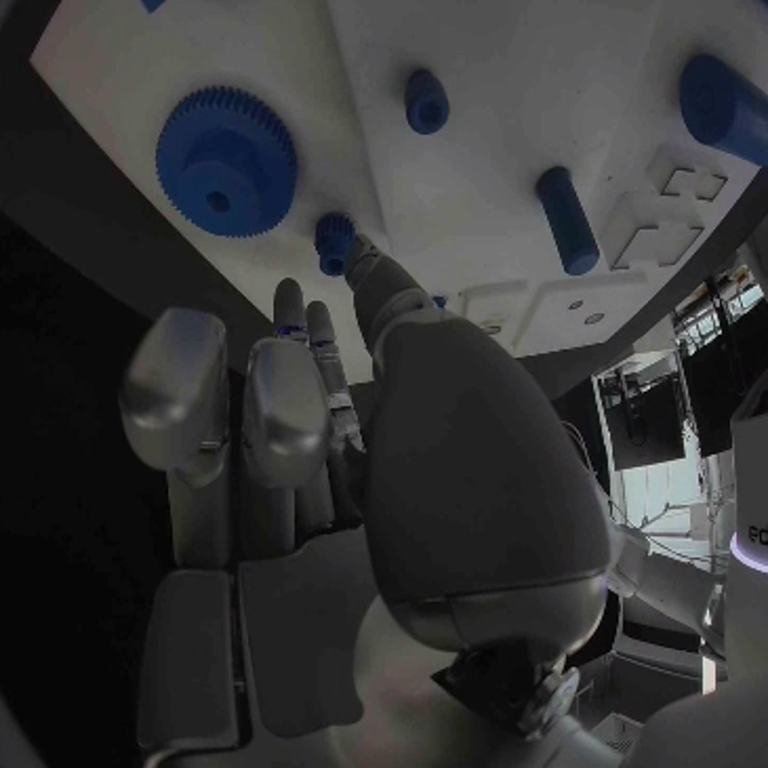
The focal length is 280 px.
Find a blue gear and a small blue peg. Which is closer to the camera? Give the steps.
Blue gear: at (221, 163), depth ≈ 8.3 cm
Small blue peg: at (333, 240), depth ≈ 13.4 cm
Comparison: 8.3 < 13.4
Answer: blue gear
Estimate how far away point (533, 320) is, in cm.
24.3
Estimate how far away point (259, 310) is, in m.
0.206
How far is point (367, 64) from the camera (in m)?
0.069
